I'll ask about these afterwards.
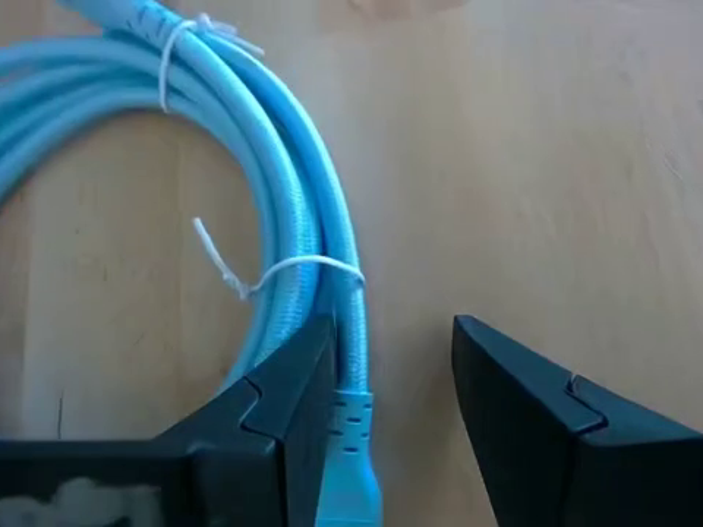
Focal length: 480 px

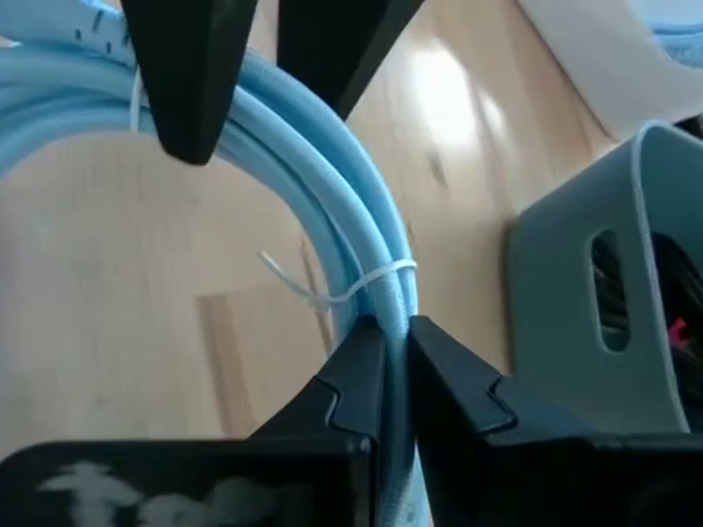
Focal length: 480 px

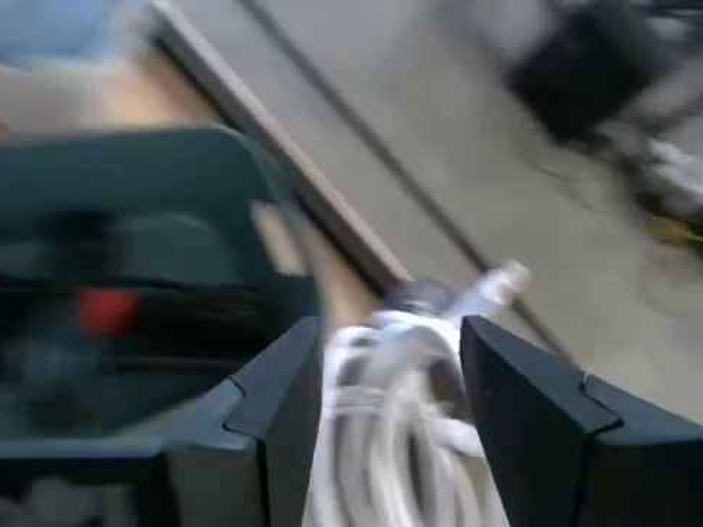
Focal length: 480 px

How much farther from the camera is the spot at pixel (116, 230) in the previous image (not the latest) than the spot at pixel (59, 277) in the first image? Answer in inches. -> 1.3in
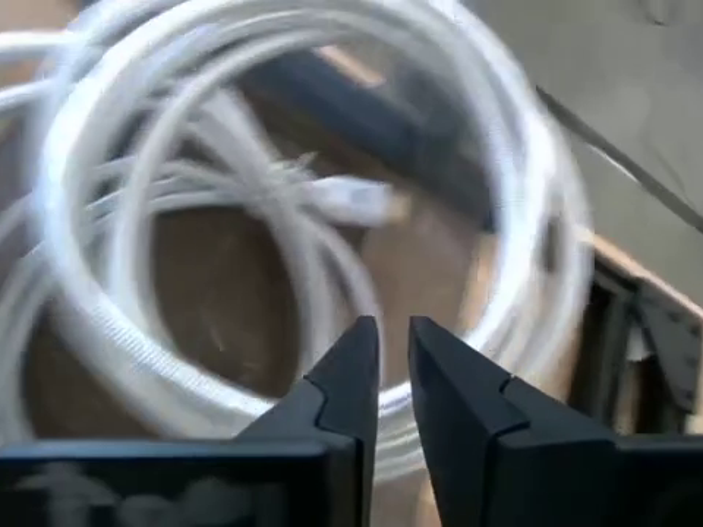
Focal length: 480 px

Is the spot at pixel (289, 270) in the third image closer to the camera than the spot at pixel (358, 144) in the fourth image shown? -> no
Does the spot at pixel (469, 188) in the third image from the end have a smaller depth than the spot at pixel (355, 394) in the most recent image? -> no
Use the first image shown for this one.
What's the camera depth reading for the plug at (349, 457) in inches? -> 3.7in
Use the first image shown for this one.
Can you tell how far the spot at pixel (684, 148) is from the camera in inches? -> 4.1in
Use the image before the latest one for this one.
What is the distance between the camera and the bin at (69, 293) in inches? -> 9.6in
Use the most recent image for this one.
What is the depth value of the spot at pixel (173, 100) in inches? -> 5.6in
